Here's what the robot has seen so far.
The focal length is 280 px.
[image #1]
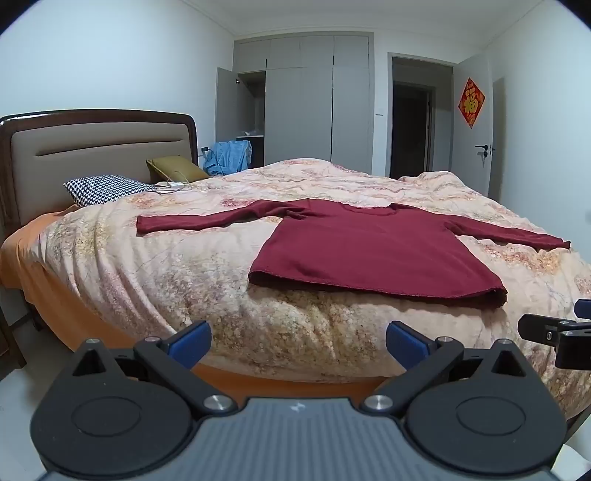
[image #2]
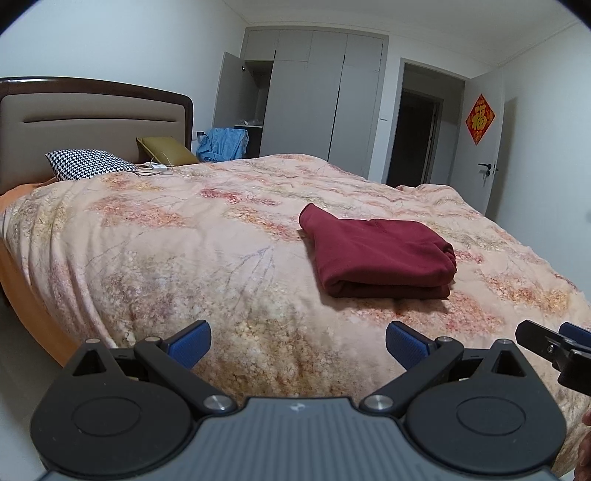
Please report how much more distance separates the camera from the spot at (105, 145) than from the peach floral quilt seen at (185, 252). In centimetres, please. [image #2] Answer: 89.6
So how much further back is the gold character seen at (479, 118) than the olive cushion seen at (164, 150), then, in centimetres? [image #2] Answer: 48.5
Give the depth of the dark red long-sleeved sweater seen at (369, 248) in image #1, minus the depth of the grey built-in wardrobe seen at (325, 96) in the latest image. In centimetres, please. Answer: -227.9
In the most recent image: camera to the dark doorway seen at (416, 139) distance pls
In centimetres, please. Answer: 391.5
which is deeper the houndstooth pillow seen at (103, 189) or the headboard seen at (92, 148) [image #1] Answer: headboard
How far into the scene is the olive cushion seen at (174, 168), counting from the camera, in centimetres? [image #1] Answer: 178.4
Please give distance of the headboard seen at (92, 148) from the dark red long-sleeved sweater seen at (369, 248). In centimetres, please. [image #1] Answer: 169.4
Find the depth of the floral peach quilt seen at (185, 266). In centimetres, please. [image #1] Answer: 45.8
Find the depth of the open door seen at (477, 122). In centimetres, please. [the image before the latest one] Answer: 210.2
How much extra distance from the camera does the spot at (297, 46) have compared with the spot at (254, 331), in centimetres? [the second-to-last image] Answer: 230.4
